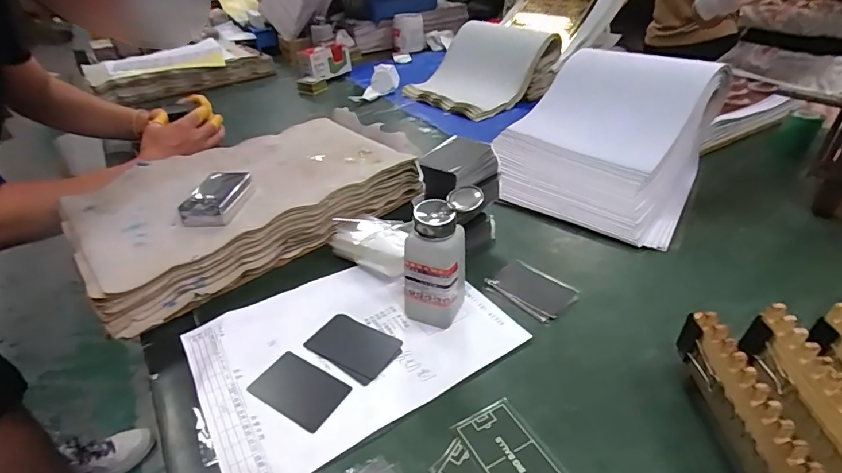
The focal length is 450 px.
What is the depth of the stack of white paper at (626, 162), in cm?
69.7
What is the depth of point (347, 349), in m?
0.455
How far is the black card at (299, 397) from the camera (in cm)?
41.5
